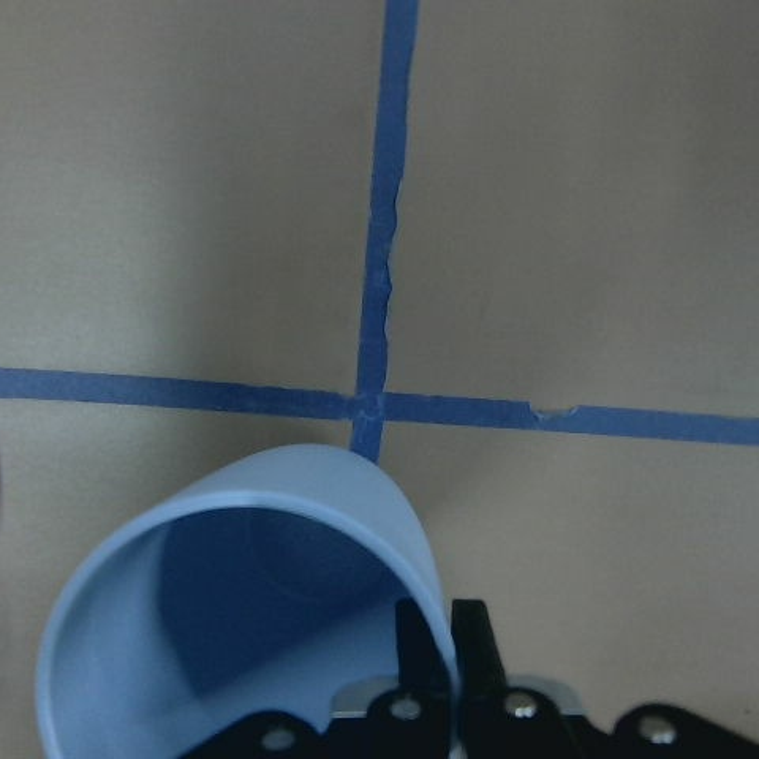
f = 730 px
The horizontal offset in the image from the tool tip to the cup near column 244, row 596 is 0.06 m left.
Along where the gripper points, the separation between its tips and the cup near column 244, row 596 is 0.06 m.
